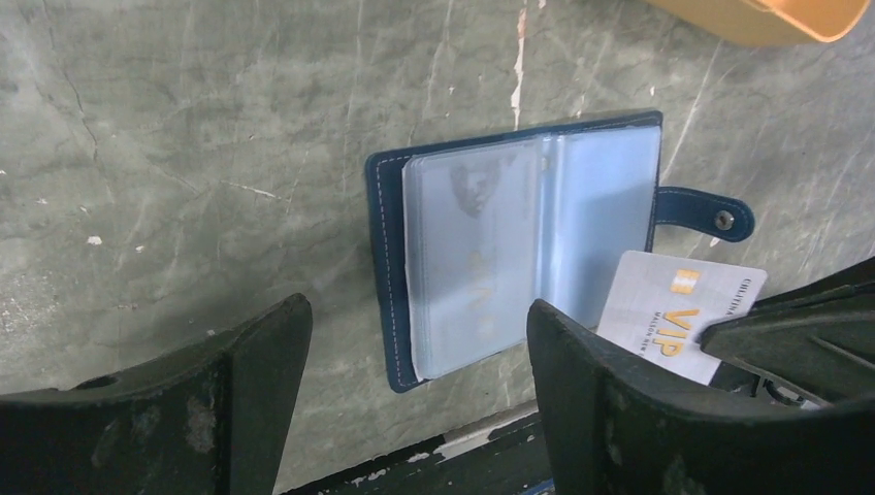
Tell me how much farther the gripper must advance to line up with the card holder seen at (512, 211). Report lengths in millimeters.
48 millimeters

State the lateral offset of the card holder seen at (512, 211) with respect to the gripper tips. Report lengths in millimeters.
37 millimeters right

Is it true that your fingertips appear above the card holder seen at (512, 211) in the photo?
no

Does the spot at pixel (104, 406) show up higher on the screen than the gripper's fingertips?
no

